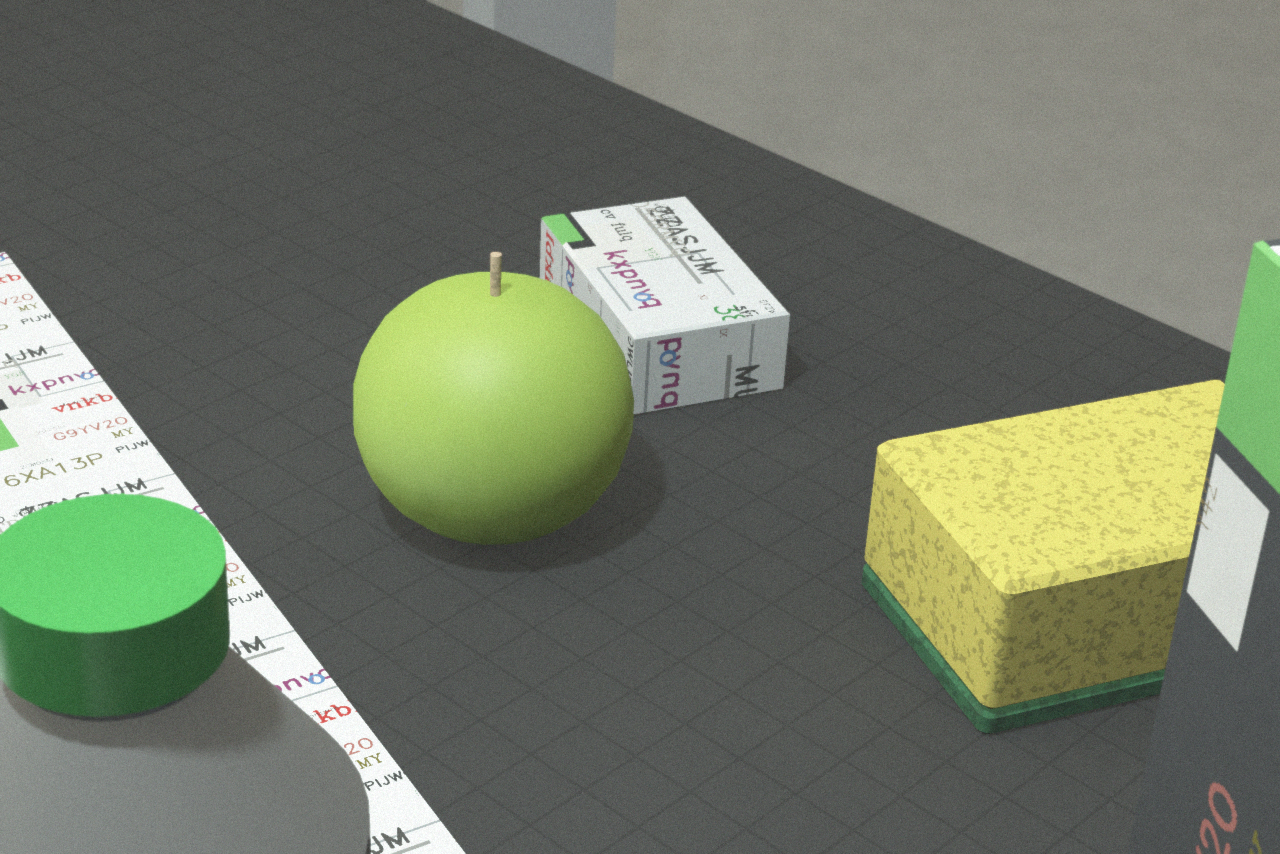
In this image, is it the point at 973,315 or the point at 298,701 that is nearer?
the point at 298,701

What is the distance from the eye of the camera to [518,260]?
26.69 inches

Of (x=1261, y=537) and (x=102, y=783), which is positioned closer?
(x=102, y=783)

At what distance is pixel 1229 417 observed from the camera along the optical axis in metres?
0.34

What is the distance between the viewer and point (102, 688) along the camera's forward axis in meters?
0.29

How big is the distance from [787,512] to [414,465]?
0.10 meters

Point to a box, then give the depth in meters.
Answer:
[670, 301], 0.613 meters

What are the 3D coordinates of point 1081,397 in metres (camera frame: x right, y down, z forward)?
(0.117, -0.008, 0.628)

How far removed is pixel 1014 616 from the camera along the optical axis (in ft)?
1.61

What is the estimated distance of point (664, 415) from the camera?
0.61 meters

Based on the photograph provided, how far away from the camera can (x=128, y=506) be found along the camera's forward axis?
1.017 ft

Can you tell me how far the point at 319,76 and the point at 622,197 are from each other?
0.13 m

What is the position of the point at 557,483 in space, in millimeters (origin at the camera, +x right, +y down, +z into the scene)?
(-18, 13, 531)

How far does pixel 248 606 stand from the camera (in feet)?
1.75

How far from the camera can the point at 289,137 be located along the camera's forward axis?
739mm

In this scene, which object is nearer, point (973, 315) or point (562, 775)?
point (562, 775)

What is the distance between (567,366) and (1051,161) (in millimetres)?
2086

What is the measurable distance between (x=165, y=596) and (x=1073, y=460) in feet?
0.92
